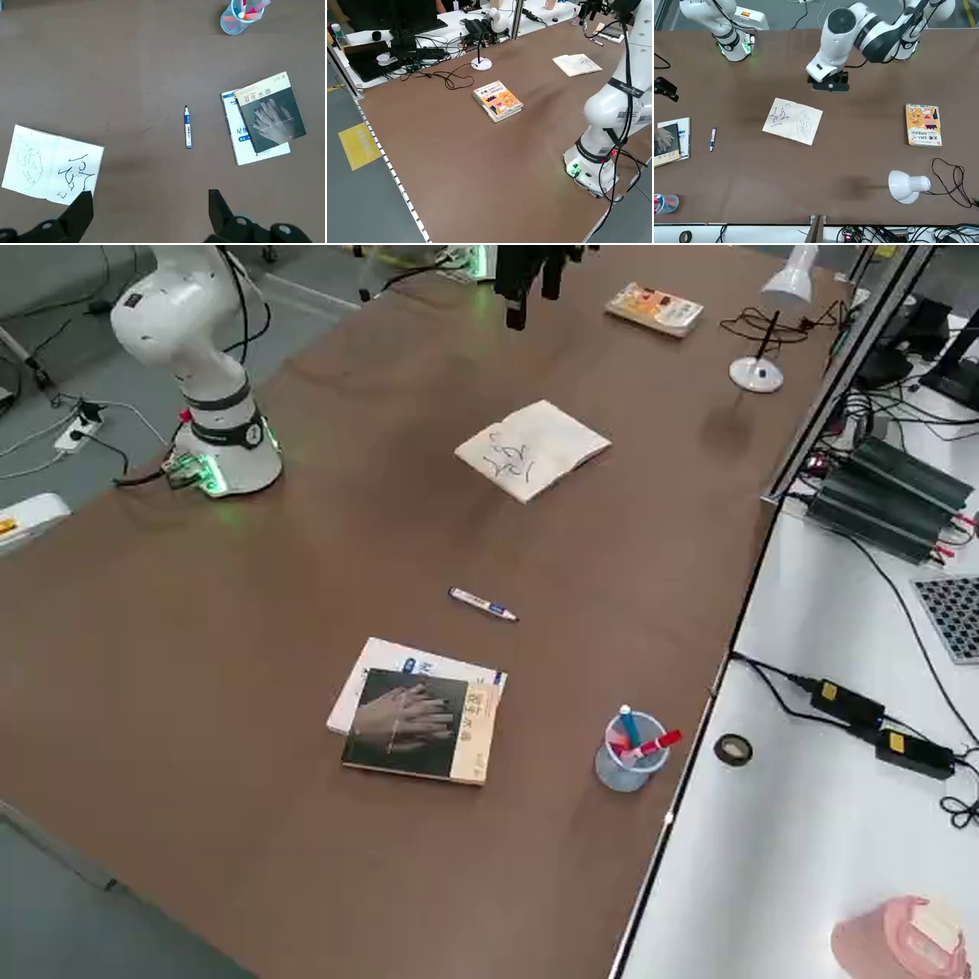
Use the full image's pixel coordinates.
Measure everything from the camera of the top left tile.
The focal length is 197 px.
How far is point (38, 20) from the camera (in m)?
0.601
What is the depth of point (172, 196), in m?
0.639
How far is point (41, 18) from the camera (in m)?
0.601
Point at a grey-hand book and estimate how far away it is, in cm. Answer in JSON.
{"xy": [272, 119], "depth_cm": 60.1}
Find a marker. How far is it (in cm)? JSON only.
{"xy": [188, 127], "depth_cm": 61.7}
